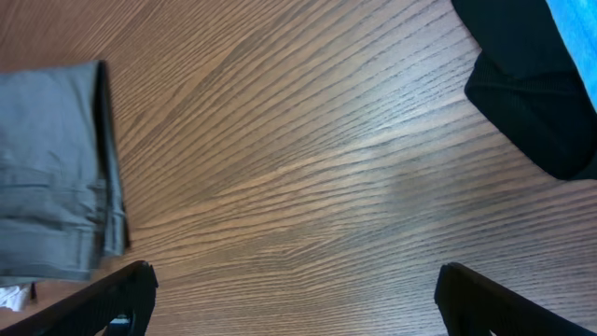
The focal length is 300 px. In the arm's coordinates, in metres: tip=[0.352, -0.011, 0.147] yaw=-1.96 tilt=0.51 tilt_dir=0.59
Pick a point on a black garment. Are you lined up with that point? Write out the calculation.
Black garment: pixel (525, 91)
Going straight down, the gripper lands at: (382, 183)
Gap right in the image ~ 0.082 m
Gap up in the image ~ 0.066 m
Image right, in the arm's axes = (cos(yaw), sin(yaw)) = (cos(-1.96), sin(-1.96)) = (-0.379, -0.925)
Image up, in the arm's axes = (-sin(yaw), cos(yaw)) = (0.925, -0.379)
Move = gap right * image right + gap up * image up = 0.082 * (-0.379, -0.925) + 0.066 * (0.925, -0.379) = (0.030, -0.101) m
Target = tip + move = (0.352, -0.011) + (0.030, -0.101) = (0.382, -0.112) m
Distance to move = sqrt(0.030**2 + (-0.101)**2) = 0.105 m
Lined up (within 0.02 m)? 0.105 >= 0.02, so no
